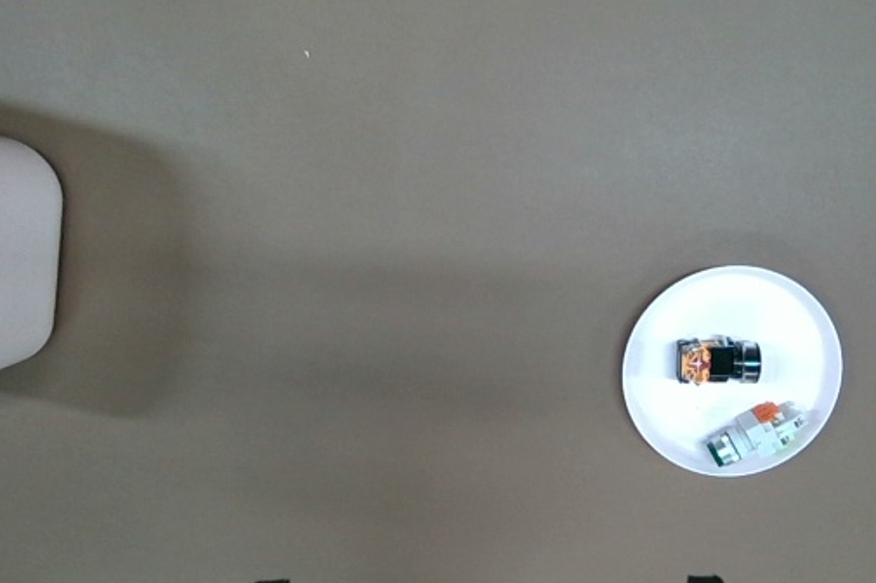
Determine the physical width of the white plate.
The white plate measures 7.3 inches across.
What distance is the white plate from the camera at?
The white plate is at a depth of 22.3 inches.
